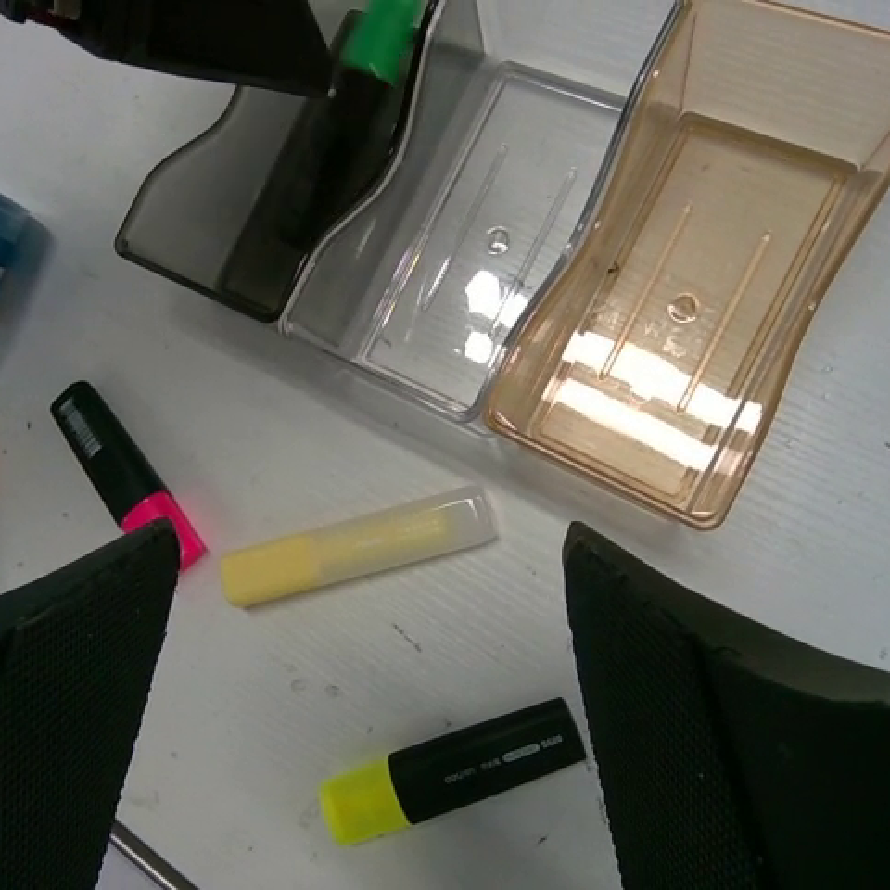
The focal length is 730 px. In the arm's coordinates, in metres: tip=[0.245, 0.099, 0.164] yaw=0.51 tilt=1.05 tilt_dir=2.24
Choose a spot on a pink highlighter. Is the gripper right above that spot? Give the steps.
Pink highlighter: pixel (132, 490)
Going straight down, the gripper lands at: (482, 548)
Error right in the image ≈ -0.156 m
Error up in the image ≈ 0.025 m
Image right, in the arm's axes = (cos(yaw), sin(yaw)) = (cos(0.51), sin(0.51)) = (0.873, 0.488)
Image up, in the arm's axes = (-sin(yaw), cos(yaw)) = (-0.488, 0.873)
Move = error right * image right + error up * image up = -0.156 * (0.873, 0.488) + 0.025 * (-0.488, 0.873) = (-0.148, -0.054) m
Goal = tip + move = (0.245, 0.099) + (-0.148, -0.054) = (0.097, 0.045) m
Distance to move = sqrt((-0.148)^2 + (-0.054)^2) = 0.158 m
Lined up (within 0.02 m)? 0.158 >= 0.02, so no
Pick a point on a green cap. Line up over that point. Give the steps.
Green cap: pixel (381, 41)
Going straight down, the gripper lands at: (482, 548)
Error right in the image ≈ -0.029 m
Error up in the image ≈ 0.192 m
Image right, in the arm's axes = (cos(yaw), sin(yaw)) = (cos(0.51), sin(0.51)) = (0.873, 0.488)
Image up, in the arm's axes = (-sin(yaw), cos(yaw)) = (-0.488, 0.873)
Move = error right * image right + error up * image up = -0.029 * (0.873, 0.488) + 0.192 * (-0.488, 0.873) = (-0.119, 0.153) m
Goal = tip + move = (0.245, 0.099) + (-0.119, 0.153) = (0.126, 0.252) m
Distance to move = sqrt((-0.119)^2 + 0.153^2) = 0.194 m
Lined up before the move (within 0.02 m)? 0.194 >= 0.02, so no
